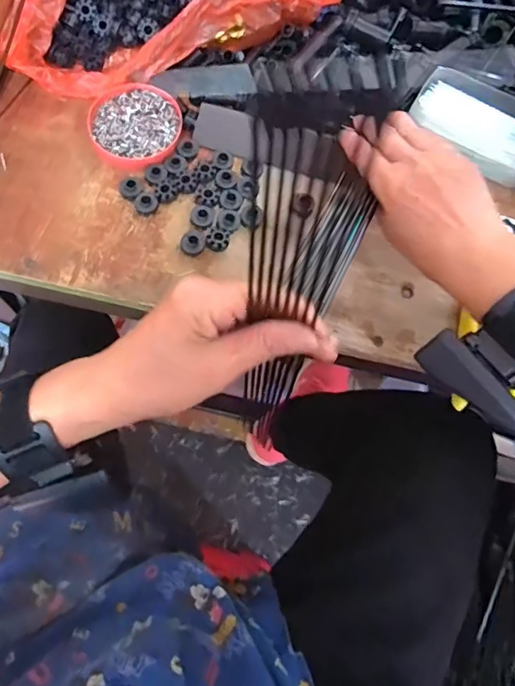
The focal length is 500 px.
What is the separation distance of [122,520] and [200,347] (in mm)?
284

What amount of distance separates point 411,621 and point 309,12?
20.24 inches

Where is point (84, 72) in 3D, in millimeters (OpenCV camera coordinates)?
(-162, -253, 410)

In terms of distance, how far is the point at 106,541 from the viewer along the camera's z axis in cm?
46.1

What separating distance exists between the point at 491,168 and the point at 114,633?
505mm

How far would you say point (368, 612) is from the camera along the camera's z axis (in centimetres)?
46.1

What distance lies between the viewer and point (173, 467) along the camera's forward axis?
111.6 centimetres

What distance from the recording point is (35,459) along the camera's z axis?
0.904 ft

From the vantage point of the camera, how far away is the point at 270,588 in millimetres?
515

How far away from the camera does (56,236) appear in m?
0.38

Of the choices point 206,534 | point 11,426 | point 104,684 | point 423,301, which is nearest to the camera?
point 11,426

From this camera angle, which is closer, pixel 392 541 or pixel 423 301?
pixel 423 301

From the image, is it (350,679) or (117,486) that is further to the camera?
(350,679)

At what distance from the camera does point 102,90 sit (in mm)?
403

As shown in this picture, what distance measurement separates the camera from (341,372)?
0.97 m

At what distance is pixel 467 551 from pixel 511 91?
1.341ft

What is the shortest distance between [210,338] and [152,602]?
0.964 ft

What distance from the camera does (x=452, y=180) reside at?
346 millimetres

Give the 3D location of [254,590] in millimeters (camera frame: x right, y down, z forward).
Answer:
(-10, 224, 522)

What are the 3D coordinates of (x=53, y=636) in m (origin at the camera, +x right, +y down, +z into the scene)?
(-0.163, 0.221, 0.415)

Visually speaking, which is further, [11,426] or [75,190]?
[75,190]

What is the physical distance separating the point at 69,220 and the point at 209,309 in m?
0.20

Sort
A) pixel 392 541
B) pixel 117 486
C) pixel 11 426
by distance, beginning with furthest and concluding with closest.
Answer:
pixel 392 541, pixel 117 486, pixel 11 426
